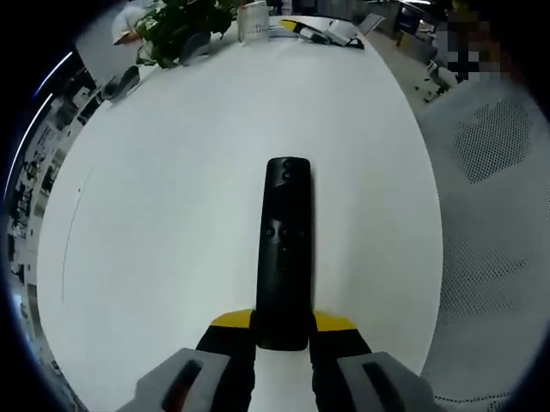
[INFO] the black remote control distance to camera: 11.5 cm
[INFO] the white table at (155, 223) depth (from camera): 14.8 cm
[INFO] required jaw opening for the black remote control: 3.6 cm
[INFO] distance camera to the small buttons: 11.7 cm
